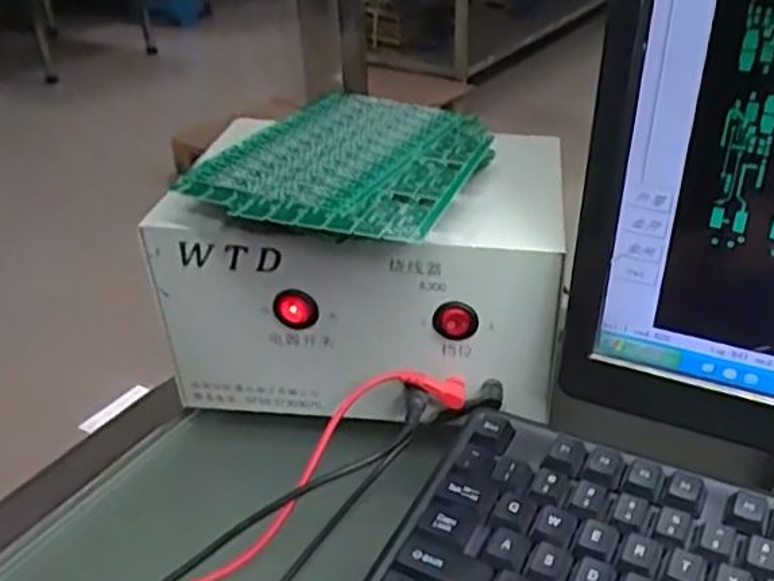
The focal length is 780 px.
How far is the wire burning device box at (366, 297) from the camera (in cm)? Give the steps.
Endpoints: (149, 278), (564, 278)
Actual size ≈ 22.4 cm
Size in the image = 564 - 149 = 415 px
Distance = focal length * actual size / size in the image = 780 * 22.4 / 415 = 42.1 cm
